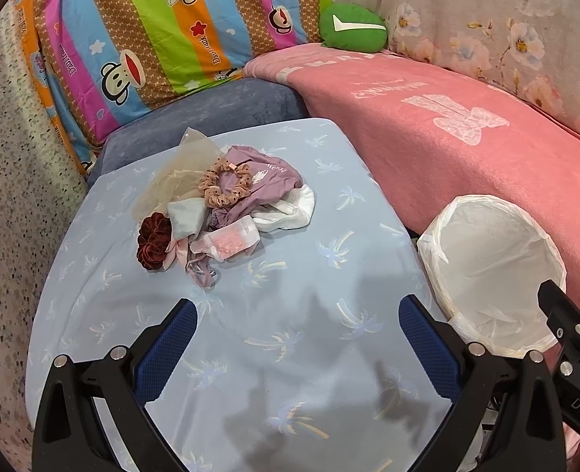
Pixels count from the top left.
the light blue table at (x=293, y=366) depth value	8 inches
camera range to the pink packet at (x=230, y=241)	11 inches
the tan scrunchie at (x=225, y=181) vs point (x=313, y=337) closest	point (x=313, y=337)
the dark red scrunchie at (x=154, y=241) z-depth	11 inches
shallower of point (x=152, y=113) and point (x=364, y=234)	point (x=364, y=234)
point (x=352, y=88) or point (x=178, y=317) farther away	point (x=352, y=88)
